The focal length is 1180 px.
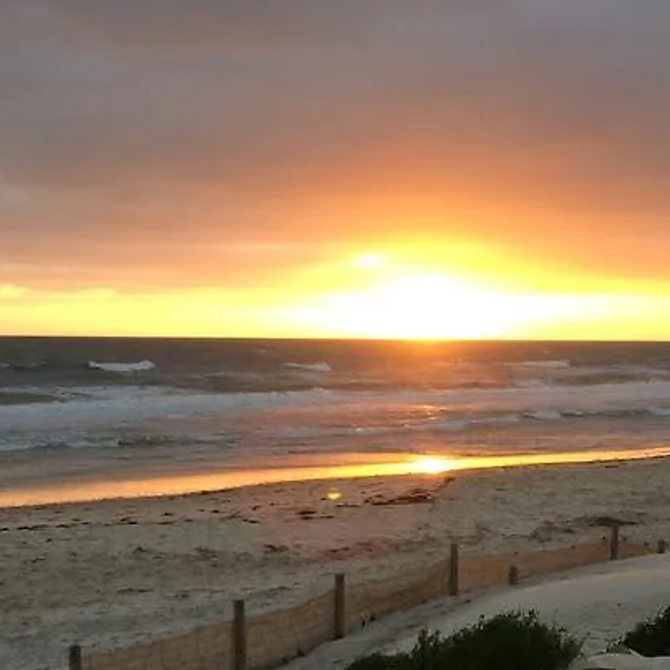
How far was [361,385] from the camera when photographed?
7649cm

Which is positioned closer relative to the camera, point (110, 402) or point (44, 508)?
point (44, 508)

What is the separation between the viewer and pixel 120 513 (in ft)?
77.8

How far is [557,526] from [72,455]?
17.6 metres

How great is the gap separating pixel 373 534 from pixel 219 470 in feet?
37.4

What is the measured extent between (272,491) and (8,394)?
3466 centimetres

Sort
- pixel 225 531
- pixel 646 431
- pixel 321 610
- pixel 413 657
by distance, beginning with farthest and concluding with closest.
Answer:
pixel 646 431, pixel 225 531, pixel 321 610, pixel 413 657

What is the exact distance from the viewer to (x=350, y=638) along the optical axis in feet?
42.3

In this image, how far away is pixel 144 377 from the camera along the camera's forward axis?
75.5 metres

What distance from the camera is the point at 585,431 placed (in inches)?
1793

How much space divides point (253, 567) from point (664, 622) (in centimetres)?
853

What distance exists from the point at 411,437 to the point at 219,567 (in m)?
24.0

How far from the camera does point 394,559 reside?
19.6 meters

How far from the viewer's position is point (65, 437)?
132ft

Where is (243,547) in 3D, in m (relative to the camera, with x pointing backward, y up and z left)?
(-20.23, -3.67, 1.57)

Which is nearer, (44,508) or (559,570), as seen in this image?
(559,570)

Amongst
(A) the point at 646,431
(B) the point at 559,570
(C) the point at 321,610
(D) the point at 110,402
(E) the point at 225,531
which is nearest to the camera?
(C) the point at 321,610

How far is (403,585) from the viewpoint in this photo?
559 inches

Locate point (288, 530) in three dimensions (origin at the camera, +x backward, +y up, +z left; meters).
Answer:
(-22.15, -3.68, 0.87)

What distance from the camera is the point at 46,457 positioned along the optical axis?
34864 mm

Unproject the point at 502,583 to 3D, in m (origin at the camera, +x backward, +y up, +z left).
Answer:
(-15.24, -3.27, -2.20)

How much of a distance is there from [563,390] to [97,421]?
3496cm

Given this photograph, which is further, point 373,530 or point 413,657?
point 373,530
